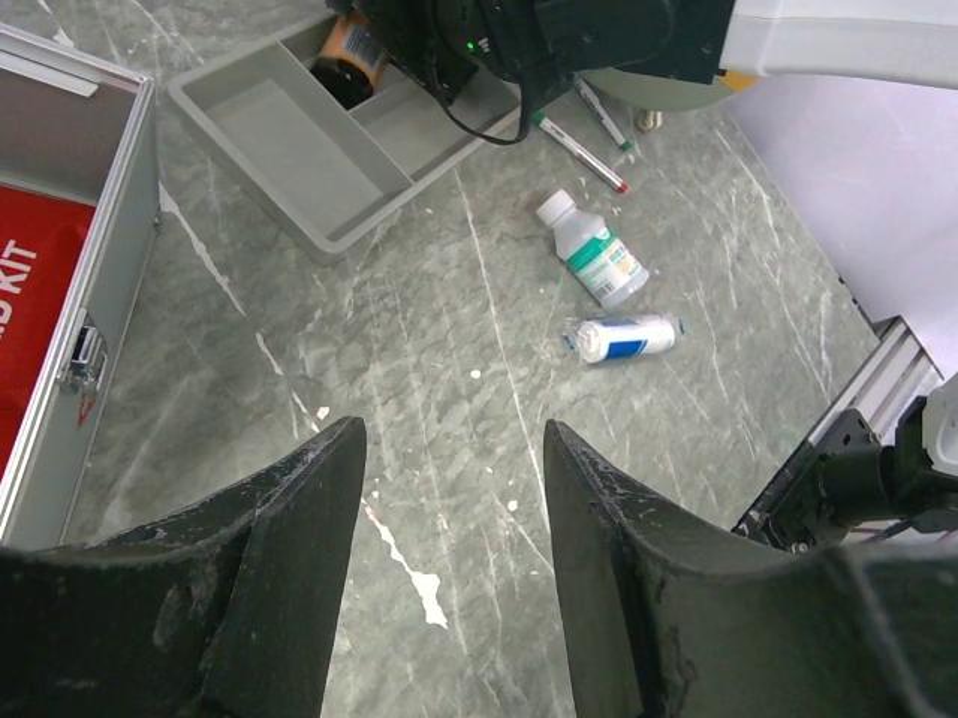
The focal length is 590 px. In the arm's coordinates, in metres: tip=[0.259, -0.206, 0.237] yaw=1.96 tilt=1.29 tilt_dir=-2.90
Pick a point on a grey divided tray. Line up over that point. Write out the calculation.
Grey divided tray: at (327, 168)
Spot straight below the gripper: (312, 525)
Error right in the picture: about -0.019 m (measured in the arm's xy plane; from this camera angle, the point appears right of the landing spot)
Error up in the picture: about 0.246 m
Picture right, in the arm's axes = (cos(yaw), sin(yaw)) = (cos(1.96), sin(1.96)) = (-0.379, 0.925)
Picture up, in the arm's axes = (-sin(yaw), cos(yaw)) = (-0.925, -0.379)
Move = error right * picture right + error up * picture up = -0.019 * (-0.379, 0.925) + 0.246 * (-0.925, -0.379) = (-0.220, -0.111) m
Goal = tip + move = (0.259, -0.206) + (-0.220, -0.111) = (0.039, -0.317) m
Length of the move = sqrt((-0.220)^2 + (-0.111)^2) = 0.246 m
Lined up before moving (within 0.02 m)? 0.246 >= 0.02, so no
